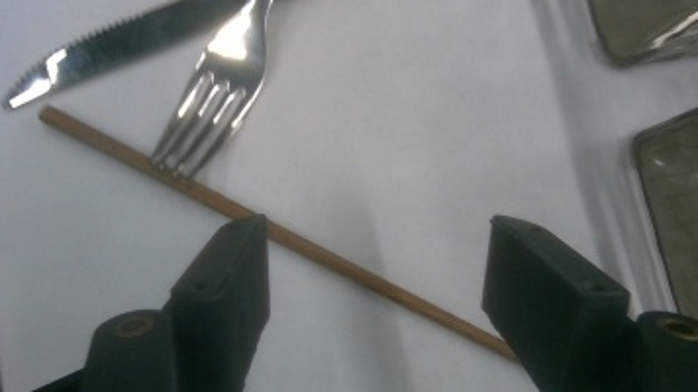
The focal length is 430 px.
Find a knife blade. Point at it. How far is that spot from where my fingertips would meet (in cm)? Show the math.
Where the fingertips would meet: pixel (372, 240), depth ~ 11.2 cm
Knife blade: pixel (155, 30), depth ~ 15.6 cm
Ahead = object depth - fingertip depth = 15.6 - 11.2 = 4.4 cm
Right of the fingertips ~ -7.6 cm
Down from the fingertips ~ -7.5 cm
Straight-line distance = sqrt(ahead**2 + right**2 + down**2) = sqrt(4.4**2 + (-7.6)**2 + (-7.5)**2) = 11.5 cm
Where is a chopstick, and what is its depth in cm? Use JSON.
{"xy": [53, 118], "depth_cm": 14.7}
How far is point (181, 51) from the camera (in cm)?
15.7
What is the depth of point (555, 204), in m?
0.17
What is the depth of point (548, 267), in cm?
7.7
